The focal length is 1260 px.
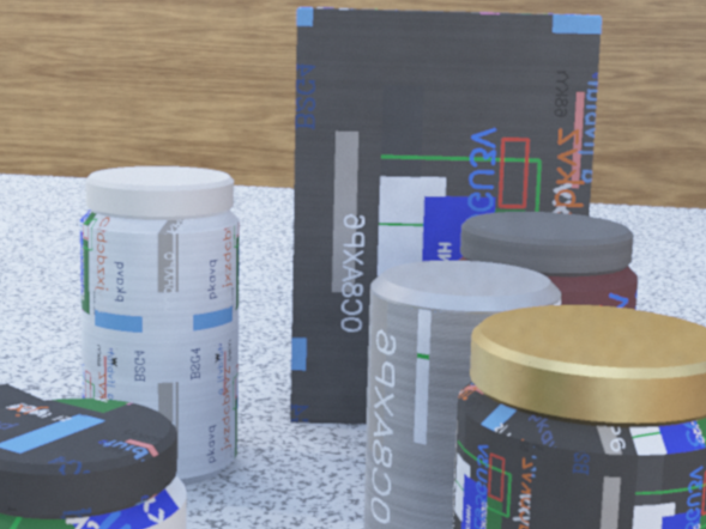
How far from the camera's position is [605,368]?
0.992 feet

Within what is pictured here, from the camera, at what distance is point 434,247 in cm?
63.7

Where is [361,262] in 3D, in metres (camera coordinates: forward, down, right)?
(0.638, -0.001, 0.004)

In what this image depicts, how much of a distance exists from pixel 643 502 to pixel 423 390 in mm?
123

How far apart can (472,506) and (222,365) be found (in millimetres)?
254

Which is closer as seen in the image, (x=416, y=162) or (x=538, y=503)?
(x=538, y=503)

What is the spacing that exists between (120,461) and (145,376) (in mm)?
219

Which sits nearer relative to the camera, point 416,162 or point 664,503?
point 664,503

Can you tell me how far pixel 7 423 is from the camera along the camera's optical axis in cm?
35.5

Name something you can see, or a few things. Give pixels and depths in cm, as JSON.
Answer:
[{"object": "jar", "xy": [70, 508], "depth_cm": 32.5}, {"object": "box", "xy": [420, 160], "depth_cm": 62.8}]

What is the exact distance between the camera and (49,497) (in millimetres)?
324

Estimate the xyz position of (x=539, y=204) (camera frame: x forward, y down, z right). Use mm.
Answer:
(633, -30, 94)

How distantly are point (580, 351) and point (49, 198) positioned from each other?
1116 mm

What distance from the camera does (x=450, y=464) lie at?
0.42 metres

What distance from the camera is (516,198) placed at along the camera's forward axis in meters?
0.63

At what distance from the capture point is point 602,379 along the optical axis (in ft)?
0.99

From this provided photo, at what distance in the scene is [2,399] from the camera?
1.834ft
